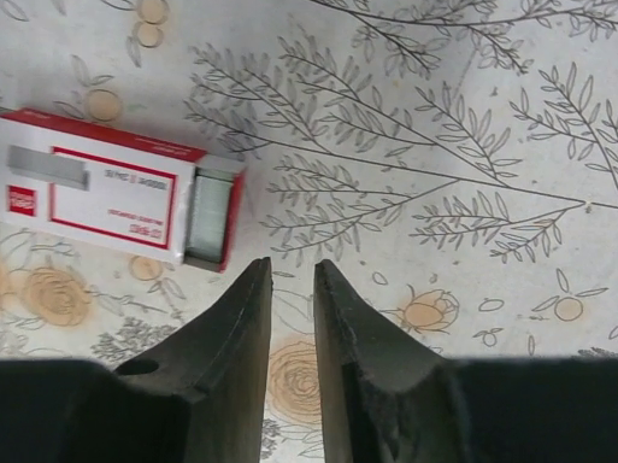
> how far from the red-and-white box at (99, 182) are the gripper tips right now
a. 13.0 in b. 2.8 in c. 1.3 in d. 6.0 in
b
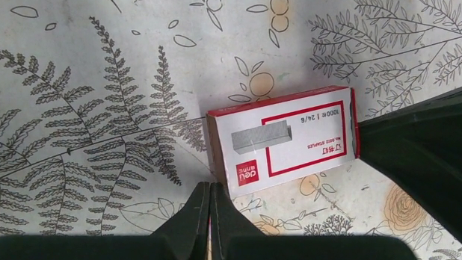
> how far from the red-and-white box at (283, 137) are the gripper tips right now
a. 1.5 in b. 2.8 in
a
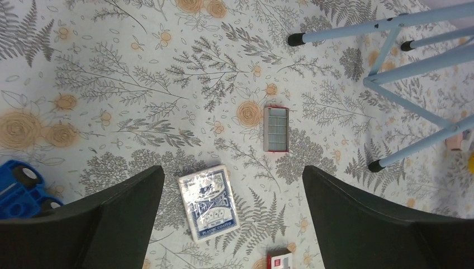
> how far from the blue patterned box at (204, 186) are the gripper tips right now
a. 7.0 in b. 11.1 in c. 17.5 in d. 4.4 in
a
